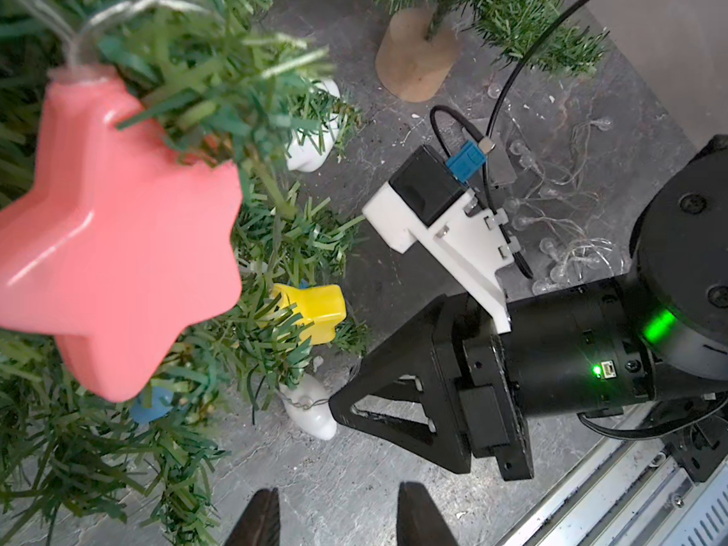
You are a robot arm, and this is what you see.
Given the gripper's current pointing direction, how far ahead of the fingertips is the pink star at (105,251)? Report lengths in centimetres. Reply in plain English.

Ignoring sideways offset, the pink star at (105,251) is ahead of the fingertips along the gripper's axis by 1.0 centimetres.

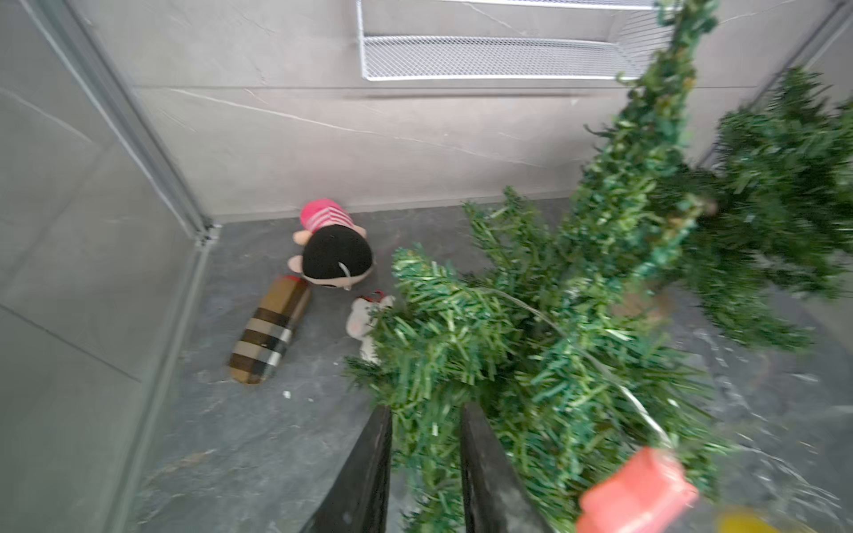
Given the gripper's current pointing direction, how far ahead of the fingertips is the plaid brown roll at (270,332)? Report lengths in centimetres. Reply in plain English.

Ignoring sideways offset, the plaid brown roll at (270,332) is ahead of the fingertips along the gripper's axis by 27.2 centimetres.

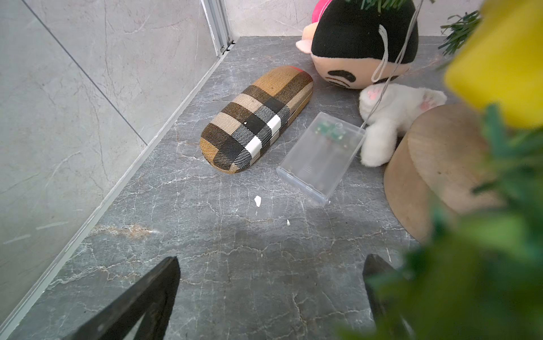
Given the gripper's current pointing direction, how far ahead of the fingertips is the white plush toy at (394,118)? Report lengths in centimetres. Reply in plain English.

Ignoring sideways offset, the white plush toy at (394,118) is ahead of the fingertips along the gripper's axis by 11.3 centimetres.

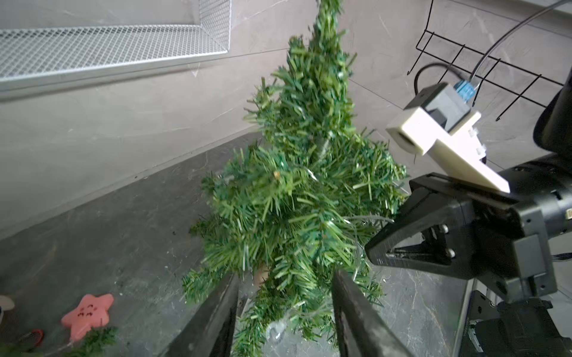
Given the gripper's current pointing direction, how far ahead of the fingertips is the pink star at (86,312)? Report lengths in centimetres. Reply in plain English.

Ignoring sideways offset, the pink star at (86,312) is ahead of the fingertips along the gripper's axis by 12.0 centimetres.

